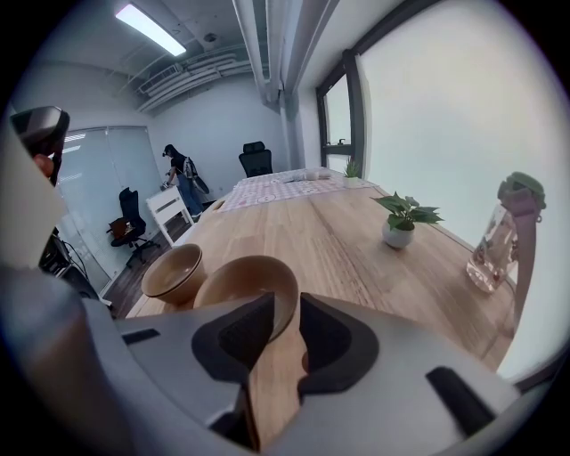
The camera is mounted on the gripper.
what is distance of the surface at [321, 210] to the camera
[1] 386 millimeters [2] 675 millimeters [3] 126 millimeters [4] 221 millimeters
1
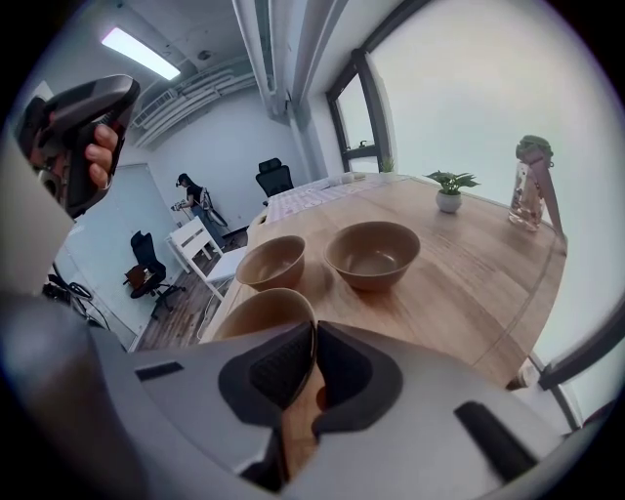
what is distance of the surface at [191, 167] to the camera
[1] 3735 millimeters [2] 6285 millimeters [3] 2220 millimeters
3
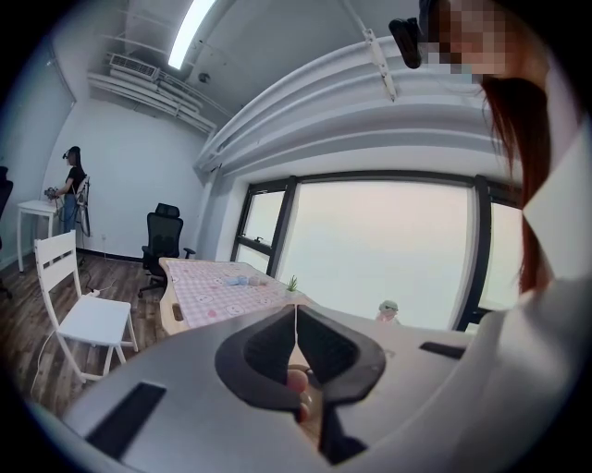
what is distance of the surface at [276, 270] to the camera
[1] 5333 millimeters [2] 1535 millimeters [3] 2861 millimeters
2
